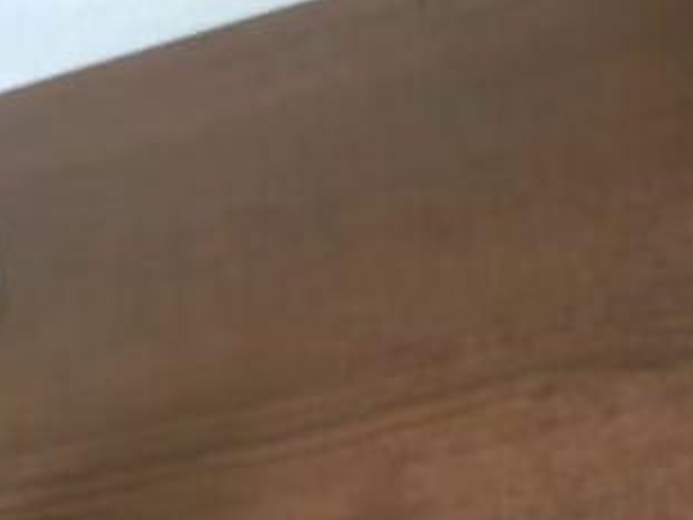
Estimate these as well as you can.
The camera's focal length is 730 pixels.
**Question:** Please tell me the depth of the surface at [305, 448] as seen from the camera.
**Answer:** about 27.6 cm

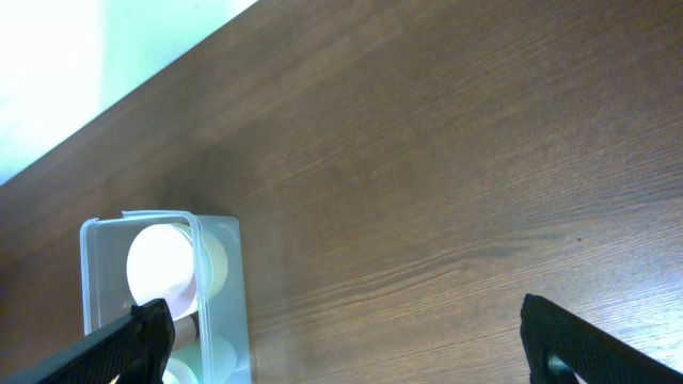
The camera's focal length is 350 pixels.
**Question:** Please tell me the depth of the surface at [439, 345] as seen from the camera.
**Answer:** about 38.0 cm

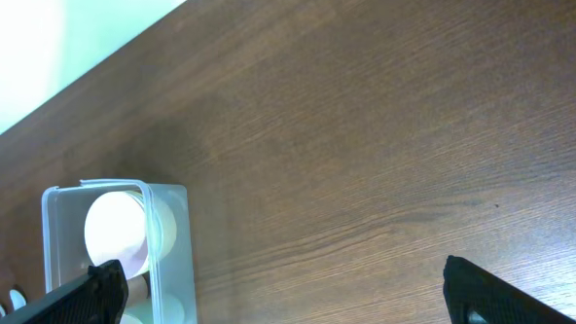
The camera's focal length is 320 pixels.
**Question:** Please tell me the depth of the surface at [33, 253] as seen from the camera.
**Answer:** about 56.7 cm

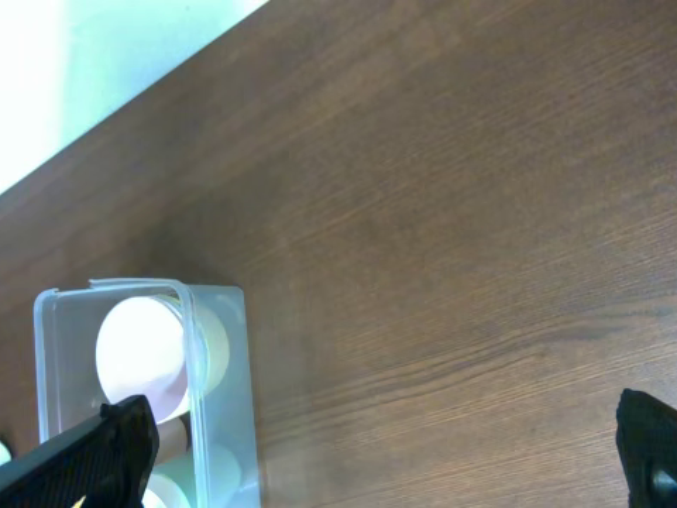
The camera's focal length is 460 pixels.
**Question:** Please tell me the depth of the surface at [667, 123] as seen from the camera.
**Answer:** about 32.8 cm

